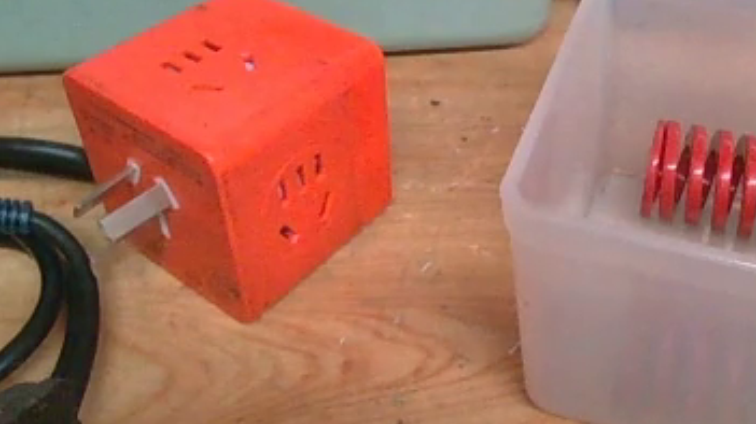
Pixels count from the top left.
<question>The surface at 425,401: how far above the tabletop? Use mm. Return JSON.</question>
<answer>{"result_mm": 0}</answer>
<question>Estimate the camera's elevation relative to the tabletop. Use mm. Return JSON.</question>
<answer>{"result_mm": 178}</answer>
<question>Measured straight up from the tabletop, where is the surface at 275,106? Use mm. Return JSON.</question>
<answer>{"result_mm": 57}</answer>
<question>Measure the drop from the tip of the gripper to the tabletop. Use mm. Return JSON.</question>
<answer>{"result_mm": 93}</answer>
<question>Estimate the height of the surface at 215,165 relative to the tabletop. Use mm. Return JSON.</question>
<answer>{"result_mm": 54}</answer>
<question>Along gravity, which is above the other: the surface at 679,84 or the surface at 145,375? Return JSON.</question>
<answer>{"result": "surface at 679,84"}</answer>
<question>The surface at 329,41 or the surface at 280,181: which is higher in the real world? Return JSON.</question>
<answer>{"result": "surface at 329,41"}</answer>
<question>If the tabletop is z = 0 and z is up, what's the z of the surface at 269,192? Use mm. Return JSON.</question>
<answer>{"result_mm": 38}</answer>
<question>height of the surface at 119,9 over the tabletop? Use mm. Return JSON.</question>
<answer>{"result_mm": 31}</answer>
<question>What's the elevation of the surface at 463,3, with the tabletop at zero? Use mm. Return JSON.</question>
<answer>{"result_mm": 26}</answer>
